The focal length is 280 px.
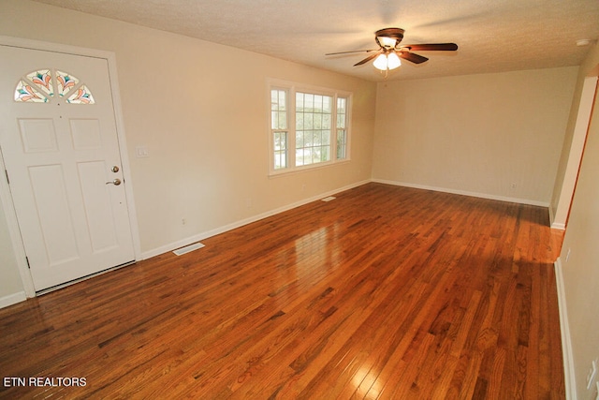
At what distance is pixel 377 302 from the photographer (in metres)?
2.57

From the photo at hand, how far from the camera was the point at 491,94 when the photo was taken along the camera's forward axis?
569 centimetres

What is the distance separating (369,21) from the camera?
2.76 meters

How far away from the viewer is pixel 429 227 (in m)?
4.43

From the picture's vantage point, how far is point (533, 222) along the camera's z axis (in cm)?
465

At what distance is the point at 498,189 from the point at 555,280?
3613 millimetres

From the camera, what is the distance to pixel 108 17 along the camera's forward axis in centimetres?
273

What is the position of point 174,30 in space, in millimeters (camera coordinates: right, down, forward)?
(-1387, -1880, 3133)

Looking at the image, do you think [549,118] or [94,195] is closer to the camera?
[94,195]

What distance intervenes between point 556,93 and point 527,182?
1.66 meters

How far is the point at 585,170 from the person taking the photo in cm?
273

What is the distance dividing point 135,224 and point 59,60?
1712mm

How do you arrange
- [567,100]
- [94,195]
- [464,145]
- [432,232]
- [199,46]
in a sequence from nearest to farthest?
1. [94,195]
2. [199,46]
3. [432,232]
4. [567,100]
5. [464,145]

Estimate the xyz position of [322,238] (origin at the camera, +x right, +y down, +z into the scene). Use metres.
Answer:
(0.32, 0.54, 3.98)

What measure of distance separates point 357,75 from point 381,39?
3.22m

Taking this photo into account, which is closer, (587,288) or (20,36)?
(587,288)

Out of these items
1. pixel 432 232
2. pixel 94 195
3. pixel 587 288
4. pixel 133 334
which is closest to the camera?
pixel 587 288

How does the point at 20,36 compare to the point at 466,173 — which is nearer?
the point at 20,36

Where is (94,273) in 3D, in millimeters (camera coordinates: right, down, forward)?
(-2186, 780, 3018)

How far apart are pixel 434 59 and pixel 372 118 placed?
2783 mm

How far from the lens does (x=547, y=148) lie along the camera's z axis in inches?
210

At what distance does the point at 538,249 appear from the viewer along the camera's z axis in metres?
3.65

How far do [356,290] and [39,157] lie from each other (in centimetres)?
316
